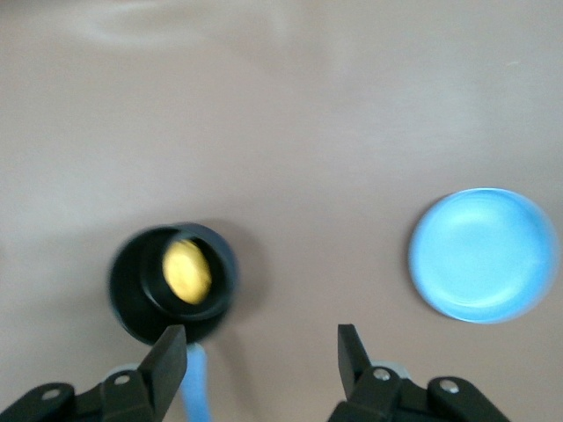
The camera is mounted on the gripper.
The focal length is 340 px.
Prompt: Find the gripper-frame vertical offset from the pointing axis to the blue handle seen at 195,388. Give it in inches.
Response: Move 10.1 inches down.

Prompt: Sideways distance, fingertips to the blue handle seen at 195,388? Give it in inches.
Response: I'd say 4.9 inches left.

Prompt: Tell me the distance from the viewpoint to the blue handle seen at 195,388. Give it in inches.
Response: Roughly 20.9 inches from the viewpoint.

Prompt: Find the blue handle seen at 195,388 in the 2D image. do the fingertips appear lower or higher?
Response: The fingertips are higher in the 2D image.

